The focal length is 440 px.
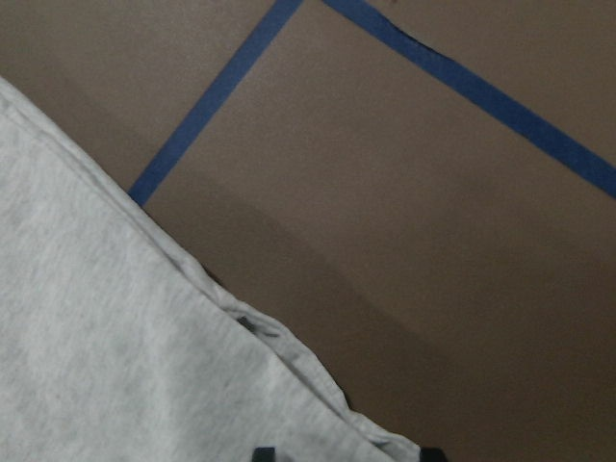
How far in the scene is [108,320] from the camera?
7.48 inches

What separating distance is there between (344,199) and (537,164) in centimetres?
7.5

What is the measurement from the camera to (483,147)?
17.3 centimetres

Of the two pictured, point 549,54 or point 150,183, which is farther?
point 150,183

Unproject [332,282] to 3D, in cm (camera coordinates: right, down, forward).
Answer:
(0.9, 2.1, 17.7)

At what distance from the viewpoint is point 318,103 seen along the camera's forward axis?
0.187m

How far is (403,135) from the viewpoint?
17.9 centimetres

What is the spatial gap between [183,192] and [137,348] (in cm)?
6.8

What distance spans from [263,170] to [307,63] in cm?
5.0

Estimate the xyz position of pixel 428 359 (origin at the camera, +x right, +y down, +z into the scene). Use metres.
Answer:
(0.045, 0.049, 0.167)

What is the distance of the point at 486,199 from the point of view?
171 mm

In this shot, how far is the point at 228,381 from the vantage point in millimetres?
174

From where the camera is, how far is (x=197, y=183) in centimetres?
19.2

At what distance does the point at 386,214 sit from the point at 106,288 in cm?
12.3

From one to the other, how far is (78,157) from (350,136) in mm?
122

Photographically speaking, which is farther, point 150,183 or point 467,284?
point 150,183

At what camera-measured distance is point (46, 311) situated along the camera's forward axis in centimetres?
19.6

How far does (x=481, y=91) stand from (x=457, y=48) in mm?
21

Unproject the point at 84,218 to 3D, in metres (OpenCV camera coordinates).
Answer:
(-0.098, -0.005, 0.194)

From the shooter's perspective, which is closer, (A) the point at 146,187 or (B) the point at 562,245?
(B) the point at 562,245

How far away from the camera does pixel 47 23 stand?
0.708 feet
